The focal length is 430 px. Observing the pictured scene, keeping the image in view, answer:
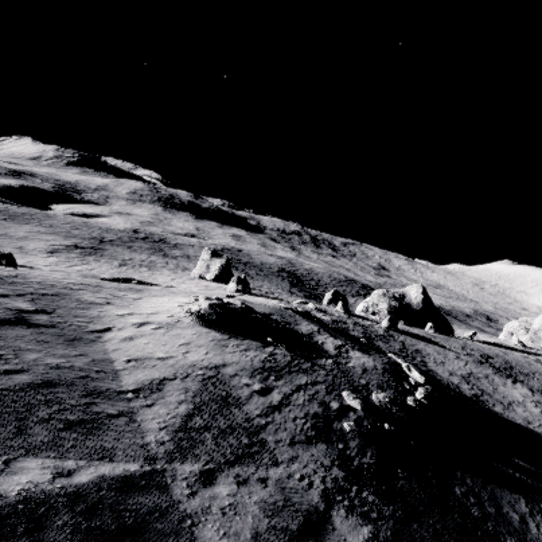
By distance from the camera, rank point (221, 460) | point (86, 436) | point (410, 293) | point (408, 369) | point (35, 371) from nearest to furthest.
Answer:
1. point (86, 436)
2. point (221, 460)
3. point (35, 371)
4. point (408, 369)
5. point (410, 293)

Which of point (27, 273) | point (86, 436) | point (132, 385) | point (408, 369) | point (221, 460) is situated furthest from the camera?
point (27, 273)

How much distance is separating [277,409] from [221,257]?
158 feet

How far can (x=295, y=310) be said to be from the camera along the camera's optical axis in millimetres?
29746

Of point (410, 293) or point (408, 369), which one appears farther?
point (410, 293)

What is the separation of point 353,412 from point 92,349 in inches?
398

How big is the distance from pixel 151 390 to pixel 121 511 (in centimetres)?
593

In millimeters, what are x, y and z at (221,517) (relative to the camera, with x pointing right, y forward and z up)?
(-1019, 9022, -5256)

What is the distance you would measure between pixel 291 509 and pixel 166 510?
10.6ft

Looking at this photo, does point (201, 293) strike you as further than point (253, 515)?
Yes

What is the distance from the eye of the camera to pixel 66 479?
8.20 m

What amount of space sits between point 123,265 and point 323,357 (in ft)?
146

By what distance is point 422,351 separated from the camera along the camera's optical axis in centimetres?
3639

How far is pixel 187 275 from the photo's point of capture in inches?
2505

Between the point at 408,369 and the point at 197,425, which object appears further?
the point at 408,369

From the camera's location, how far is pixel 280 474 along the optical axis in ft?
38.6

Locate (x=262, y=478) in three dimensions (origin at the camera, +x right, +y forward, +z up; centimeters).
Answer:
(-17, 1123, -553)

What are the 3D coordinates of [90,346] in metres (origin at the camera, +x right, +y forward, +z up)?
(-6.33, 15.76, -2.75)

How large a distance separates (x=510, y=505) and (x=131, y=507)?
44.7ft

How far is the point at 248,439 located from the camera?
1293 cm

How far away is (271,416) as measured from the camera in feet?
48.1

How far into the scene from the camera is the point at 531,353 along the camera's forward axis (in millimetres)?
61213

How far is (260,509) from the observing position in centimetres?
975
